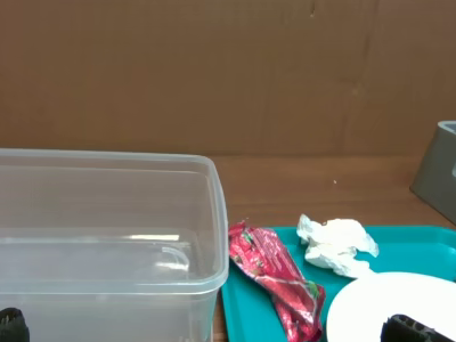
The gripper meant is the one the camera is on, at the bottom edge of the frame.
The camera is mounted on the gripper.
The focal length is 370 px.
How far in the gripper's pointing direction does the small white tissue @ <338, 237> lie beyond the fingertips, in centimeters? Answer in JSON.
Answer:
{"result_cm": 25.4}
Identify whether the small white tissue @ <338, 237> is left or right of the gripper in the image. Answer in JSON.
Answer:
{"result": "right"}
